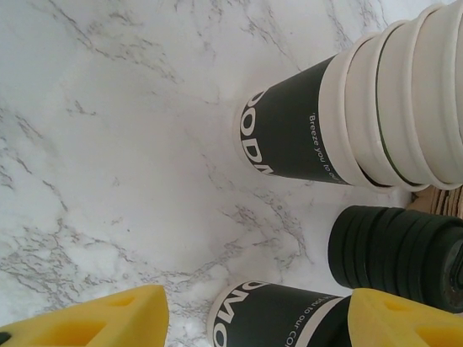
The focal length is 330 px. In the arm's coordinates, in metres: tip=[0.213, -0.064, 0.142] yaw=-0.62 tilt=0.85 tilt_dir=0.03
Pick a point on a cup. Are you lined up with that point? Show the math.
Cup: pixel (271, 332)
Spot straight below the gripper: (110, 241)
Error right in the picture ≈ 0.064 m
Error up in the picture ≈ -0.049 m
Picture right, in the arm's axes = (cos(yaw), sin(yaw)) = (cos(-0.62), sin(-0.62)) = (0.814, -0.581)
Picture up, in the arm's axes = (-sin(yaw), cos(yaw)) = (0.581, 0.814)
Move = error right × picture right + error up × picture up = 0.064 × (0.814, -0.581) + (-0.049) × (0.581, 0.814) = (0.024, -0.077) m
Goal = tip + move = (0.213, -0.064) + (0.024, -0.077) = (0.237, -0.141) m
Length of the move = √(0.024² + (-0.077)²) = 0.081 m
Lined up (within 0.02 m)? 0.081 ≥ 0.02, so no
